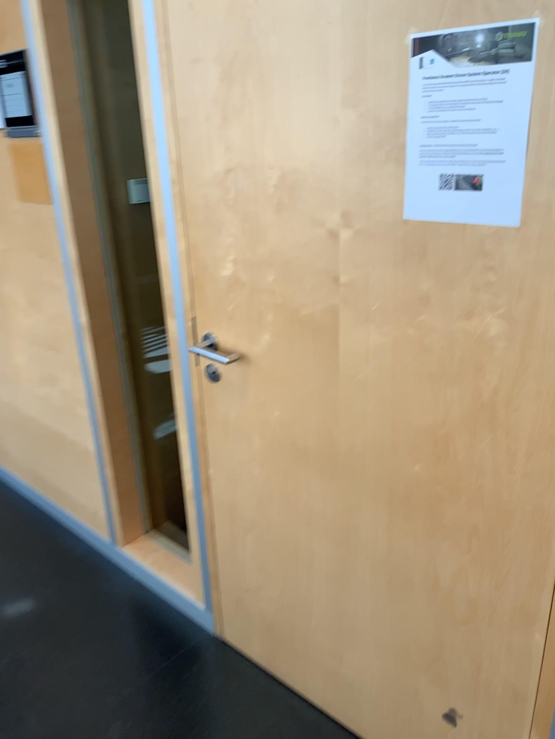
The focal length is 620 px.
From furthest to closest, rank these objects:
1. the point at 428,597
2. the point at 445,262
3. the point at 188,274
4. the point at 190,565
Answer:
the point at 190,565
the point at 188,274
the point at 428,597
the point at 445,262

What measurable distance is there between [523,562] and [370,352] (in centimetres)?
49

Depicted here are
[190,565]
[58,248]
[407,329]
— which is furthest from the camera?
[190,565]

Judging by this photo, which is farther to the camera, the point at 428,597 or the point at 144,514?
the point at 144,514

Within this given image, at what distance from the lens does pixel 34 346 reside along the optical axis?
8.27 ft

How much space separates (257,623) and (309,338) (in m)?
1.00

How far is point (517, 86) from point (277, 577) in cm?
134

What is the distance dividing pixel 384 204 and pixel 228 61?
48 centimetres

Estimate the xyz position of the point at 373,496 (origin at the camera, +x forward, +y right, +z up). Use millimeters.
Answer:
(1384, 217, -303)

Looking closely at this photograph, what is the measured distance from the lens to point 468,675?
1341 millimetres

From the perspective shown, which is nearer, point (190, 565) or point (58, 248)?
point (58, 248)

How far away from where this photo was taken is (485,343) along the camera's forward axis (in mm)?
1082

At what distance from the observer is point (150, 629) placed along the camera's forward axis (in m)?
2.07

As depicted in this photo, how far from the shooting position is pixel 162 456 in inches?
94.4

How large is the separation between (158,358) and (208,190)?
39.1 inches

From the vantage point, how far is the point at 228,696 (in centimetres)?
181

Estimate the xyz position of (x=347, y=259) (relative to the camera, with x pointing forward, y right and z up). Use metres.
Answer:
(1.24, 0.14, 0.20)

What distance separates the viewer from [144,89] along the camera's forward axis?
148 centimetres

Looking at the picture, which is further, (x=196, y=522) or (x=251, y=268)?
(x=196, y=522)

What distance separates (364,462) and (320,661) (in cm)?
69

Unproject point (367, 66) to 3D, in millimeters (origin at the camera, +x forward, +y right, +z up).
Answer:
(1066, 157, 510)

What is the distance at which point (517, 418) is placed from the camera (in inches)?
42.3

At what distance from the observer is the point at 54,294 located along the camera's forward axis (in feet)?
7.42
